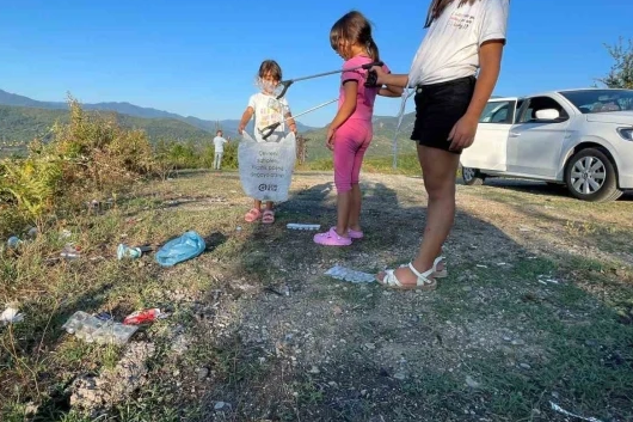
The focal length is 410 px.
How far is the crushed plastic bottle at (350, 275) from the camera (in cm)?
259.0
